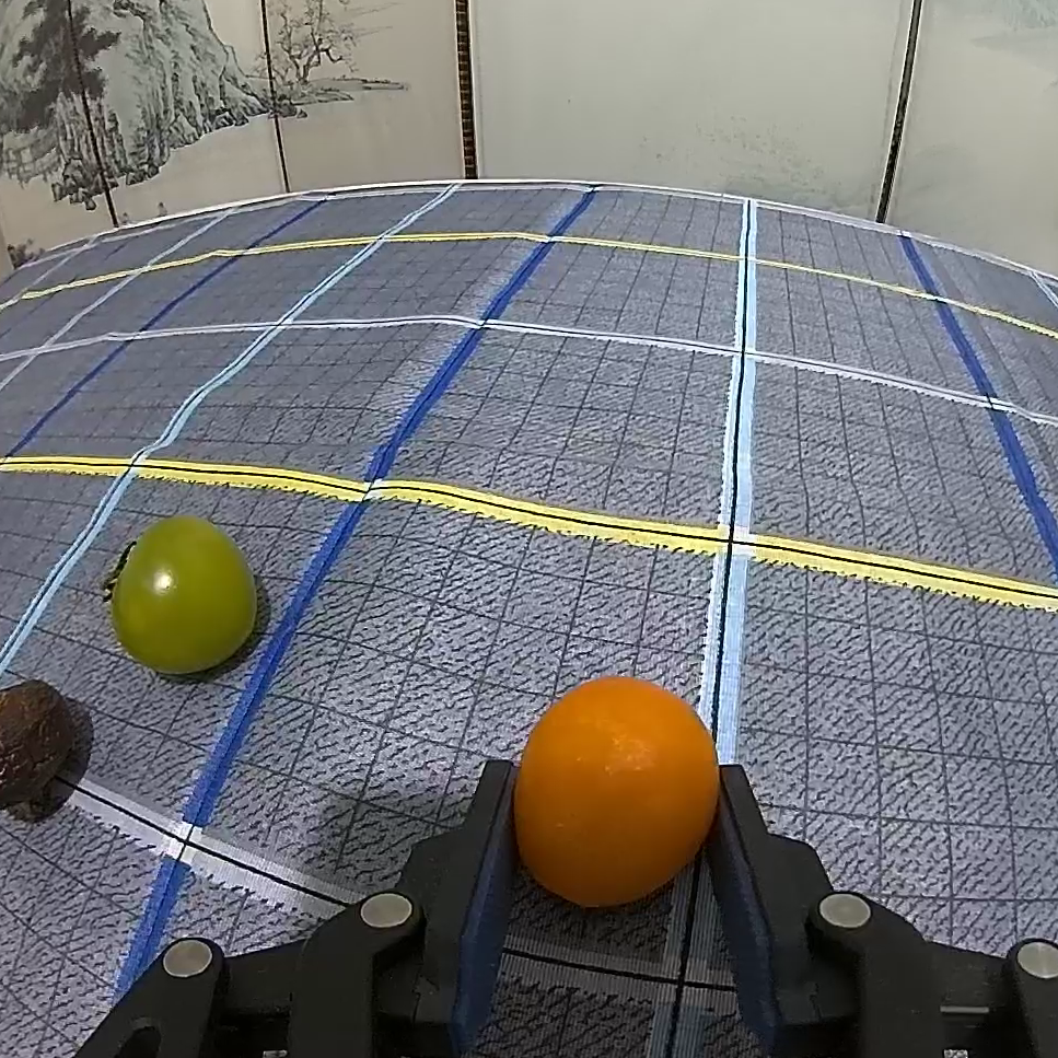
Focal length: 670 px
Which one is less deep in the scene, the green fruit at 181,585 or the smooth orange fruit at 618,768?
the smooth orange fruit
Determine the physical width of the smooth orange fruit at 618,768. Measure in centimeters.
~3.2 centimetres
how far away is the smooth orange fruit at 618,768 from the green fruit at 181,585
Measure in centimeters.
~10.4 centimetres
